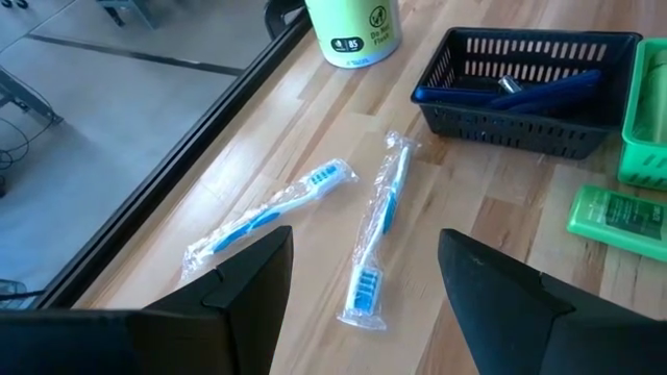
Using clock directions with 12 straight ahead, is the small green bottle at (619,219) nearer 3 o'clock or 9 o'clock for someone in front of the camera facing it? 9 o'clock.
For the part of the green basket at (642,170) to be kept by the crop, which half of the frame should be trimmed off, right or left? Left.
